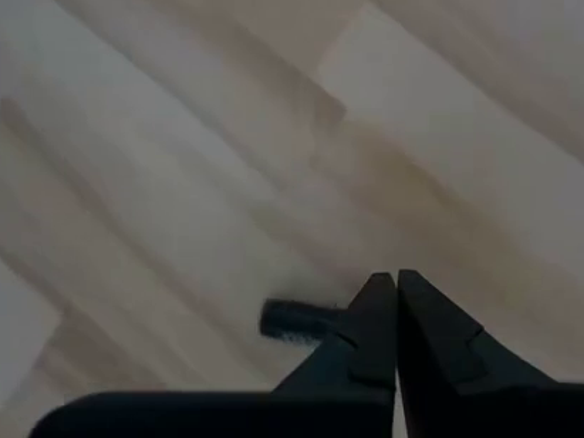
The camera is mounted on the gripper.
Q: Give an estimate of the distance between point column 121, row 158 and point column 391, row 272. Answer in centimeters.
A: 7.8 cm
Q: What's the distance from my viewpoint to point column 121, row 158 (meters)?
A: 0.129 m
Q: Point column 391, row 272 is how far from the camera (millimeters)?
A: 112 mm
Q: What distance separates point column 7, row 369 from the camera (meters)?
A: 0.151 m
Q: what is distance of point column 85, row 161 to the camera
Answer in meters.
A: 0.133 m
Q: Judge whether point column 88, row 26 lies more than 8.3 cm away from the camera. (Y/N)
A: Y
